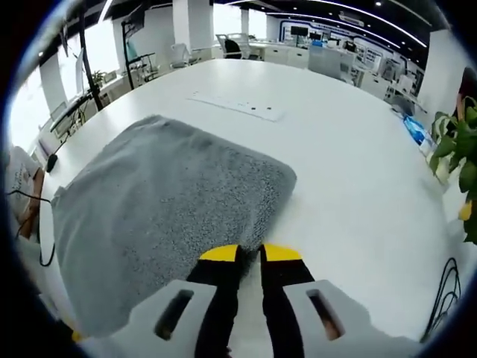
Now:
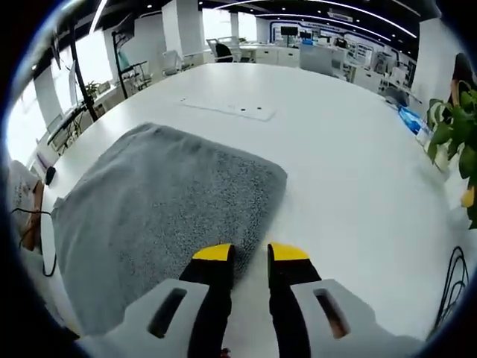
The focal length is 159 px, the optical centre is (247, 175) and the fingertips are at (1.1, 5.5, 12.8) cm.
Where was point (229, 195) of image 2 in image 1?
[239, 193]
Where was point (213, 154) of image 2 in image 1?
[224, 151]
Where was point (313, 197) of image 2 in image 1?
[319, 199]
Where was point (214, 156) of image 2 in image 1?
[225, 154]
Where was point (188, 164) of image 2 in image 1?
[197, 160]
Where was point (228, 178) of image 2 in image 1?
[239, 177]
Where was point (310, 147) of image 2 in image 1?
[318, 150]
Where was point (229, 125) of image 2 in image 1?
[239, 123]
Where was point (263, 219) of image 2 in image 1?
[271, 217]
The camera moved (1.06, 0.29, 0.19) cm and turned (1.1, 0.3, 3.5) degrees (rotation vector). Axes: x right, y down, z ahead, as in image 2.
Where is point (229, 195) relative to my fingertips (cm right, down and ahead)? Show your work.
Match in image 1: (239, 193)
Lens distortion: small
With the camera's turn undone = (239, 193) rotated by (-1.1, -0.3, -3.5) degrees = (239, 197)
Shift in x = 239 − 229 = 10 px
Pixels from centre = 239 − 247 = -8 px
Depth = (focal length × move right − pixels from centre × move ahead) / shift = (159 × 1.06 − (-8) × 0.19) / 10 = (168.54 − (-1.52)) / 10 = 170.06 / 10 = 17.0 cm
Right of the camera = (x − centre x) × depth / focal length = (229 − 247) × 17.0 / 159 = -1.9 cm
Down from the camera = (y − centre y) × depth / focal length = (195 − 175) × 17.0 / 159 = 2.1 cm
From the fingertips = (right, down, depth) − fingertips = (-1.9, 2.1, 17.0) − (1.1, 5.5, 12.8) = (-3.0, -3.4, 4.2) cm
Between the fingers? no
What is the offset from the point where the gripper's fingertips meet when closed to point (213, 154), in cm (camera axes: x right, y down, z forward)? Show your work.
Match in image 1: (224, 151)
Lens distortion: small
With the camera's turn undone = (224, 151) rotated by (-1.1, -0.3, -3.5) degrees = (222, 156)
Shift in x = 222 − 213 = 9 px, too small to triangulate
Estimated depth ≈ 20.0 cm
Right of the camera = (x − centre x) × depth / focal length = (213 − 247) × 20.0 / 159 = -4.3 cm
Down from the camera = (y − centre y) × depth / focal length = (154 − 175) × 20.0 / 159 = -2.6 cm
From the fingertips = (right, down, depth) − fingertips = (-4.3, -2.6, 20.0) − (1.1, 5.5, 12.8) = (-5.4, -8.1, 7.2) cm
Between the fingers? no
